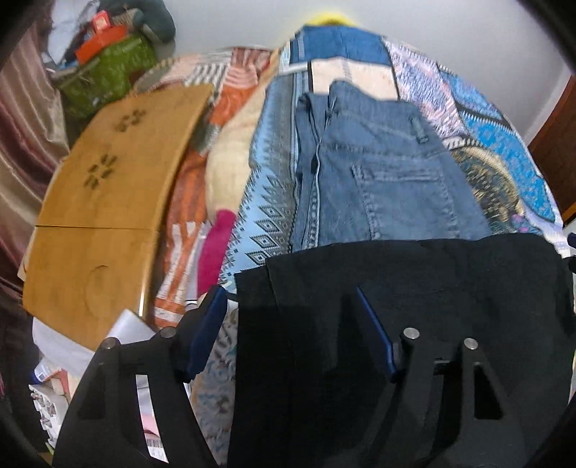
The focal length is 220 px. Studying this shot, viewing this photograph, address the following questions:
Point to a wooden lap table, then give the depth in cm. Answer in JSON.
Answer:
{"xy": [108, 187], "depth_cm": 24.9}

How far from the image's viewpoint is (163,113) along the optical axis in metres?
0.327

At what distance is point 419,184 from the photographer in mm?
223

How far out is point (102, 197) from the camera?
24.2cm

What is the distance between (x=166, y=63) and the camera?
1.631ft

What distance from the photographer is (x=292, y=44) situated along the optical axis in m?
0.374

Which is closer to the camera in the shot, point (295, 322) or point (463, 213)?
point (295, 322)

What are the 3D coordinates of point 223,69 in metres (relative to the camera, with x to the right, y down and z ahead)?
(-0.193, -0.472, 0.494)

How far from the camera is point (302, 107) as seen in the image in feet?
0.919

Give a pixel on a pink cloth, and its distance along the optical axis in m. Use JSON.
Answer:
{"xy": [216, 245], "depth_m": 0.185}

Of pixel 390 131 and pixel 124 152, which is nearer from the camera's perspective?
pixel 390 131

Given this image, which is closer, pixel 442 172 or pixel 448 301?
pixel 448 301

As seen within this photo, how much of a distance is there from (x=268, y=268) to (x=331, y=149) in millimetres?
162

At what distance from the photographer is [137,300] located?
0.635ft

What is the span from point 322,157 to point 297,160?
3.3 cm

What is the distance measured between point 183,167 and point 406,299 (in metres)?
0.340

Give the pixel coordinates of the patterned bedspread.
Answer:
[504,144]

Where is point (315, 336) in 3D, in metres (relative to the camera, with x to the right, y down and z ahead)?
(0.016, 0.064, 0.125)

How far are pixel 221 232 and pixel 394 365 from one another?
0.557ft

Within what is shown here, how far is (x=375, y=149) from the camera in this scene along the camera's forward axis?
0.245m

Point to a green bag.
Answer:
[108, 76]
